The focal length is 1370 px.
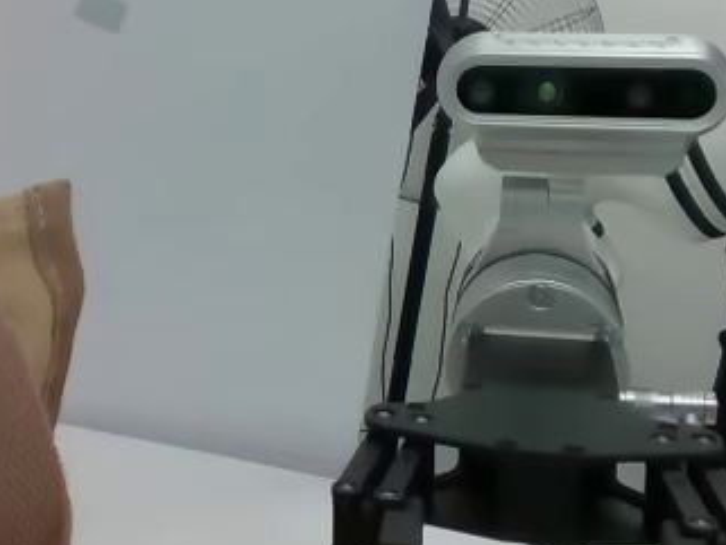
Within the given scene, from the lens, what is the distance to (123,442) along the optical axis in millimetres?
858

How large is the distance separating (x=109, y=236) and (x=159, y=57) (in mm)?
117

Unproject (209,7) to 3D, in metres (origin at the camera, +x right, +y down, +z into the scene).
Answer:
(-0.093, -0.162, 0.829)

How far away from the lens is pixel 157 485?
30.90 inches

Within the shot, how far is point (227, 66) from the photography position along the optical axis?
32.81 inches

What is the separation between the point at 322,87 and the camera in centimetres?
82.9

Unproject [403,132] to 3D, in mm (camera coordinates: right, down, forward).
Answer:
(25, -84, 829)

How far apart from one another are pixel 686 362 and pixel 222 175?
69.58 inches

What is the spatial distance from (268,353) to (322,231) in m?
0.084

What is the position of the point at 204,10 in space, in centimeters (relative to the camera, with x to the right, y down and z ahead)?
(-9.6, -16.1, 83.0)

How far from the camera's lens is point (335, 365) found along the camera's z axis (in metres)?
0.850

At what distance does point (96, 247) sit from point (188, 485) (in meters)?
0.166

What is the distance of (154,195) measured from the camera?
0.850 meters

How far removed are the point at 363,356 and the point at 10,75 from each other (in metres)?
0.283

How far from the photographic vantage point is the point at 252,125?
83.7cm

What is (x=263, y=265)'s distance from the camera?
0.848m

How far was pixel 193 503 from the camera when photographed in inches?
30.14

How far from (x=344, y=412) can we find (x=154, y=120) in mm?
215
